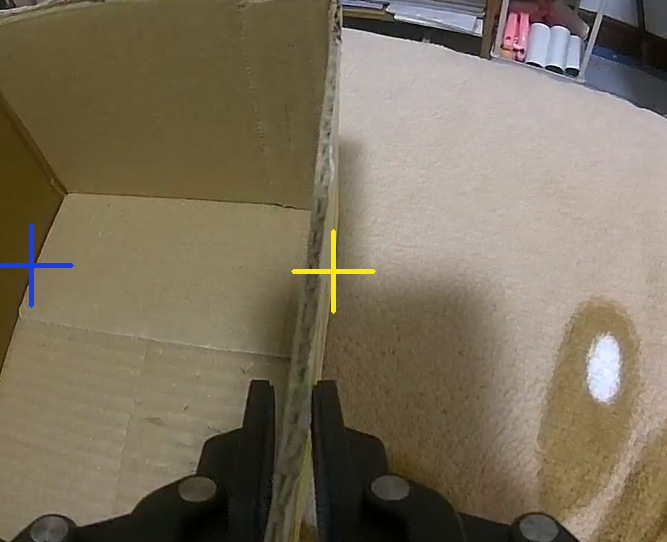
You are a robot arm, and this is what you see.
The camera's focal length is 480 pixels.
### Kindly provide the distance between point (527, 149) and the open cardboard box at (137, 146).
19.7 centimeters

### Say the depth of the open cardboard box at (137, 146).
18.1 centimeters

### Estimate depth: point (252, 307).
18.8 centimeters

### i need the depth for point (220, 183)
19.9 centimeters

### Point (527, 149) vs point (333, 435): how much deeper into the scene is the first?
15.3 centimeters

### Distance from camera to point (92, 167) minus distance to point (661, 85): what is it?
-72.7 centimeters

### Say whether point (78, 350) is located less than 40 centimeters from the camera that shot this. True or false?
true

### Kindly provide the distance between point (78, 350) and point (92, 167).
8.2 centimeters

